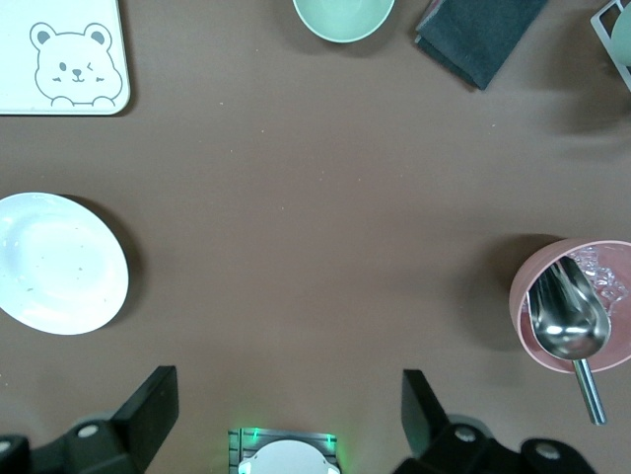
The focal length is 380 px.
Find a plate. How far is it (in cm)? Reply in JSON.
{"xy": [64, 276], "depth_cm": 58.2}
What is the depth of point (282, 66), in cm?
49.8
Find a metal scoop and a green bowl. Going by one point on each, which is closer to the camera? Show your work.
Metal scoop: at (570, 321), depth ~ 53.0 cm
Green bowl: at (338, 20), depth ~ 47.5 cm
Depths: 47.5 < 53.0
Closer: green bowl
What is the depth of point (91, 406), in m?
0.671
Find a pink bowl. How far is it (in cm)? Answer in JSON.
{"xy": [614, 252], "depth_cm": 52.9}
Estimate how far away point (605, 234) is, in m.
0.563
